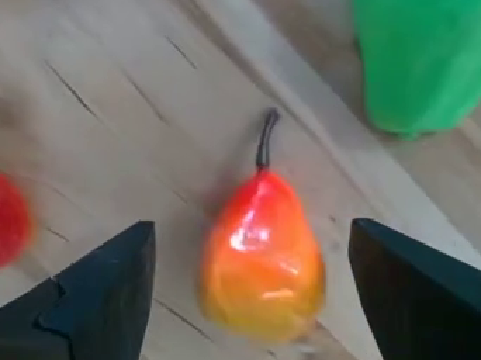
Leave the leftmost of the two items and take the other. Which one gets taken, the red-orange pear or the green fruit at pixel (476, 2)?
=> the green fruit
Calling sorted(objects, key=lambda o: o.y) on pixel coordinates with y pointing down, which is first, the red-orange pear or the green fruit at pixel (476, 2)?
=> the green fruit
If the camera panned left, would the green fruit at pixel (476, 2)'s distance from the centre of the view grow?
=> yes
Suppose the image is a map with north at the bottom. Is the green fruit at pixel (476, 2) north of the red-orange pear?
=> no
